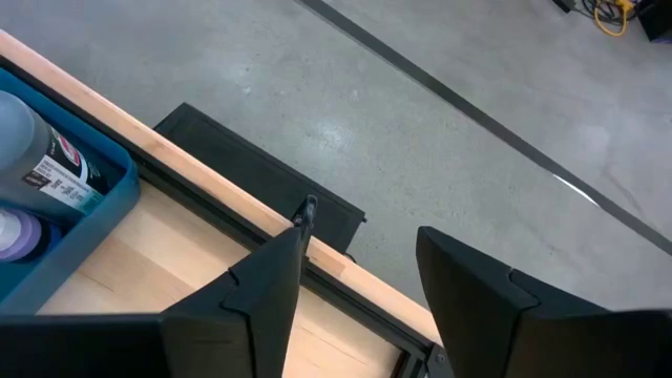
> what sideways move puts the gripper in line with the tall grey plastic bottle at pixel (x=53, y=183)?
Left: 17.8 cm.
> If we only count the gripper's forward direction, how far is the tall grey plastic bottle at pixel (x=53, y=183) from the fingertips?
About 9.3 cm.
